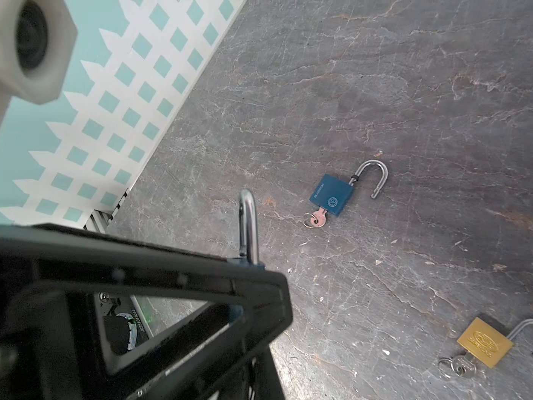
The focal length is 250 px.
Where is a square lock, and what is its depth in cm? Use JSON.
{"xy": [483, 342], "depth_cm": 19.4}
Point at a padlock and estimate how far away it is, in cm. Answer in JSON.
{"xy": [332, 193], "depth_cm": 28.5}
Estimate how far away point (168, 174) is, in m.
0.481
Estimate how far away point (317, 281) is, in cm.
28.1
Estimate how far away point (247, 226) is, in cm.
8.7
